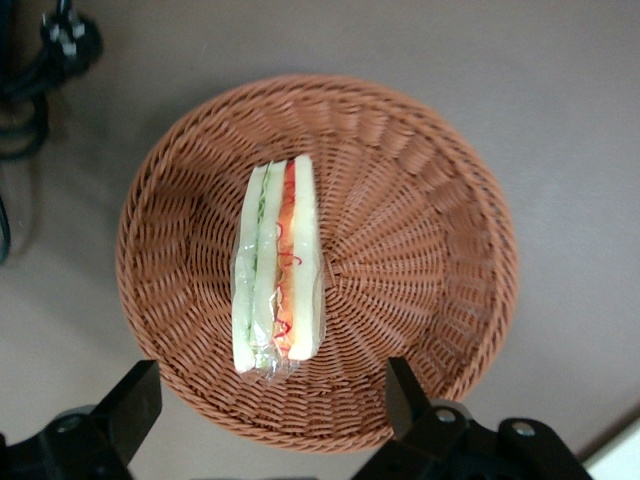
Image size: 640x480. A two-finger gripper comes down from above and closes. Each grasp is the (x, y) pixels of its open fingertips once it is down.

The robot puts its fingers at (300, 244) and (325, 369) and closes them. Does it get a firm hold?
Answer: Yes

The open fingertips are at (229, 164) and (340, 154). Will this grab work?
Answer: No

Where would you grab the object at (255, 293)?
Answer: [[208, 301], [340, 299]]

